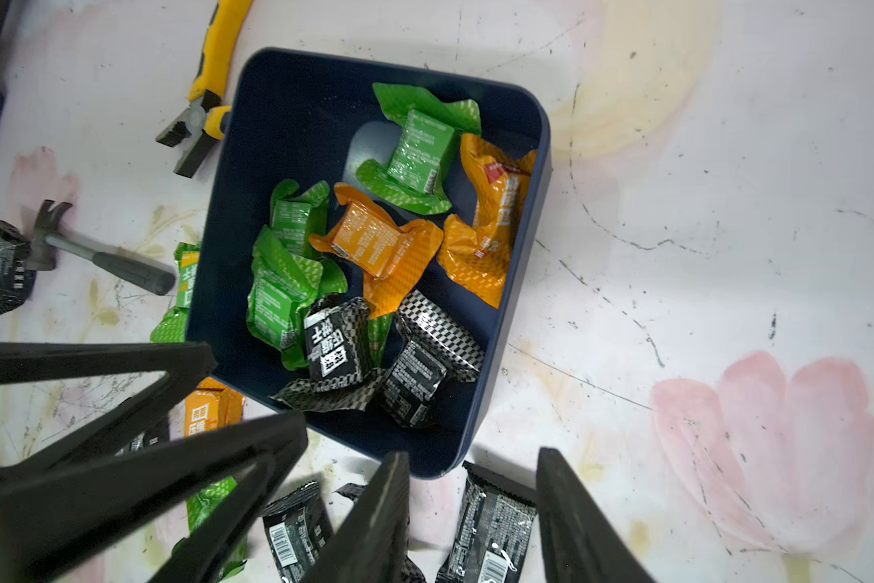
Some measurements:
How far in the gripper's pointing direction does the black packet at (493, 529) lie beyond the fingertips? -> about 2.2 in
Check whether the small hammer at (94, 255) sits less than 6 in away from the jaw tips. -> no
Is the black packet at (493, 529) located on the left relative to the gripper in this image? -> no
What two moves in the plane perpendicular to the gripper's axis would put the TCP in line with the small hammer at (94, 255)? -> 12.9 in left, 1.0 in down
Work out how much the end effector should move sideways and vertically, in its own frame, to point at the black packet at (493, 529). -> 0.6 in right, 5.1 in down
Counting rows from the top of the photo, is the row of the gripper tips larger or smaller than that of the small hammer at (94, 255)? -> larger
